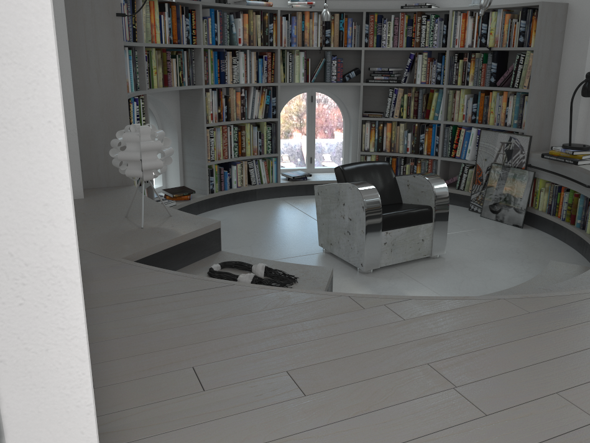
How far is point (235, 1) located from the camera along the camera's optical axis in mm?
5817

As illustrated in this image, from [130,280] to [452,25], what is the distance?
467 centimetres

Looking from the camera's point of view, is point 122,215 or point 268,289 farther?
point 122,215

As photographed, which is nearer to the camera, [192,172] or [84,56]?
[84,56]

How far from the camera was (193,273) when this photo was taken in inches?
109

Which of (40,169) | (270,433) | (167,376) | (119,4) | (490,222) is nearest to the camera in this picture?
(40,169)

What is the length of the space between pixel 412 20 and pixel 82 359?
5.57m

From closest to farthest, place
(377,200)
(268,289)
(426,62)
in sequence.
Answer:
(268,289) < (377,200) < (426,62)

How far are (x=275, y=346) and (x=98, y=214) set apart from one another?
180cm

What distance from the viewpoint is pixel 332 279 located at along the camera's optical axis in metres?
2.85

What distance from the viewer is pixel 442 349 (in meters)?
1.73

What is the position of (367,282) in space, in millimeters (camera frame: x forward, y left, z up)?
(3989, -521, -438)

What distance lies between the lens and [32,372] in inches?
40.3

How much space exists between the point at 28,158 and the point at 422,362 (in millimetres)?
1225

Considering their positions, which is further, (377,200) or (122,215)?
(377,200)

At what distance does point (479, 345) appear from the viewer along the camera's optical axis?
5.77 feet

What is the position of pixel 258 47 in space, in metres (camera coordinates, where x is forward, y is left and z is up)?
(5.72, 0.38, 1.82)

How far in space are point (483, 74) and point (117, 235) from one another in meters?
4.23

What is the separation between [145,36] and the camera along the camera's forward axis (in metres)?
4.57

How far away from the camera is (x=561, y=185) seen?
4.87 meters

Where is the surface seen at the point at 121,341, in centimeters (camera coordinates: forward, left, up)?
(177, 55, -38)

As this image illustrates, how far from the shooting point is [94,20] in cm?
348

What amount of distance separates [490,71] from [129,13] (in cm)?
349
